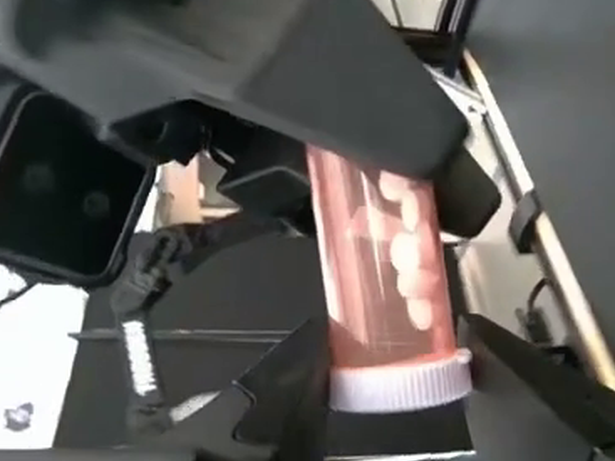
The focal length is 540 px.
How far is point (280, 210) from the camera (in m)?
0.167
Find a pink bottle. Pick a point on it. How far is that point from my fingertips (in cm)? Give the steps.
Where the fingertips would meet: at (391, 335), depth: about 10.9 cm
Pink bottle: at (401, 372), depth: about 9.1 cm
Forward = object depth - fingertip depth = 9.1 - 10.9 = -1.8 cm
Right of the fingertips: about 0.0 cm
Down from the fingertips: about 0.3 cm
Total distance = sqrt(forward^2 + right^2 + down^2) = sqrt((-1.8)^2 + 0.0^2 + 0.3^2) = 1.8 cm
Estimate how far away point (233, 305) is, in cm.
225.6
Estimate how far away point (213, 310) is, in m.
2.230
